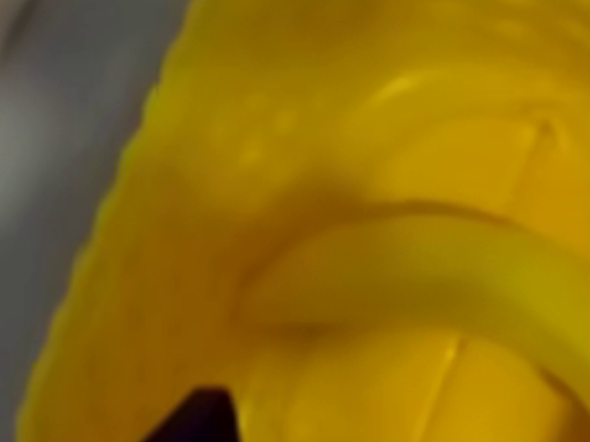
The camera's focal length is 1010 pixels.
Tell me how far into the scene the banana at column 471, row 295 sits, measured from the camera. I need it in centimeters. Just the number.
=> 30.6
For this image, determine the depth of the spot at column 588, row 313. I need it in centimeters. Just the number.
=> 29.2
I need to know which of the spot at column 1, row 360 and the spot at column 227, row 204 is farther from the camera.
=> spot at column 1, row 360
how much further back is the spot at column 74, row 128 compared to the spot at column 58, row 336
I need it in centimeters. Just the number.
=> 13.8
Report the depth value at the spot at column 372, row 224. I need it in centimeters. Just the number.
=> 32.2
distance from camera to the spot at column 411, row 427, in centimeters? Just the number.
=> 33.6
